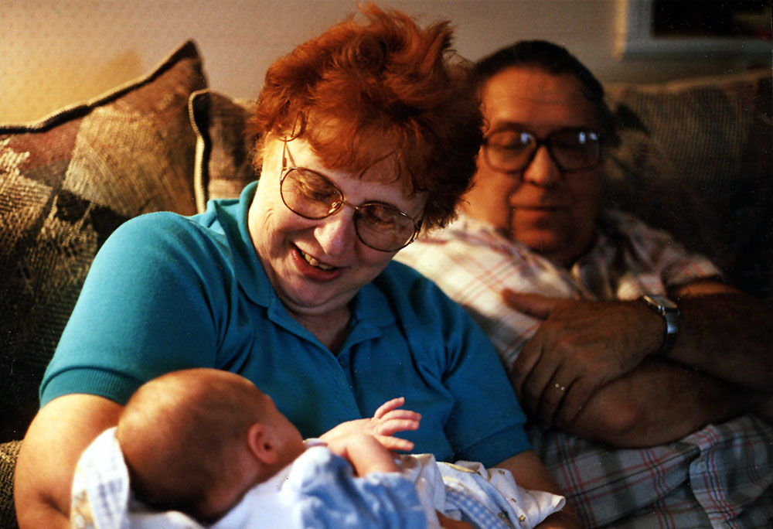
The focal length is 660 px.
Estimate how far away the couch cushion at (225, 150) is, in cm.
101.5
